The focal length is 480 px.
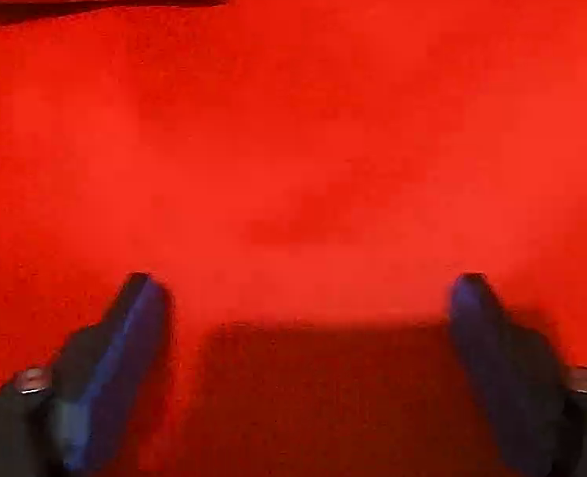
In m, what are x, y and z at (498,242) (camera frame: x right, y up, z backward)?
(0.053, -0.002, -0.117)

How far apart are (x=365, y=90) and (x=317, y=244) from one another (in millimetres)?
50

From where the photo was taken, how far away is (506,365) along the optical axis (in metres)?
0.085

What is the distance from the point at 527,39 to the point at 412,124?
55 millimetres

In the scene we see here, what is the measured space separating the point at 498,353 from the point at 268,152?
0.267ft

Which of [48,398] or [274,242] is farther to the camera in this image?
[274,242]

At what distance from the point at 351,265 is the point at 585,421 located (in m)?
0.069

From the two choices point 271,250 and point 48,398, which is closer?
point 48,398

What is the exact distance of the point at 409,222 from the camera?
0.123 m

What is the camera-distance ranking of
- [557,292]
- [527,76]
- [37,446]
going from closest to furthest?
[37,446]
[557,292]
[527,76]

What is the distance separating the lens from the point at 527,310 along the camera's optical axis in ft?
0.356

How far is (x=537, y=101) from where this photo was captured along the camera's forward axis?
0.131 meters

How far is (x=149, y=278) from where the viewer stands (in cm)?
11.2

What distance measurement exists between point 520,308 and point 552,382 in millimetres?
33

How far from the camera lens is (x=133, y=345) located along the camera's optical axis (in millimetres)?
99

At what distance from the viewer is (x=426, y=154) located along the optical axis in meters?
0.129

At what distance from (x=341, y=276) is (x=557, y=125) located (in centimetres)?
8.0

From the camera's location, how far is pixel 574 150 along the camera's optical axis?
4.90 inches

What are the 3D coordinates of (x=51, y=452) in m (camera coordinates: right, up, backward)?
(-0.041, -0.038, -0.070)

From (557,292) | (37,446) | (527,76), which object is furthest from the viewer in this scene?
(527,76)

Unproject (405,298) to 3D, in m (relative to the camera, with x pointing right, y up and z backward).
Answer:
(0.027, -0.015, -0.117)

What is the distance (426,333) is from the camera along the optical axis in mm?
114

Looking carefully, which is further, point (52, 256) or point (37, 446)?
point (52, 256)
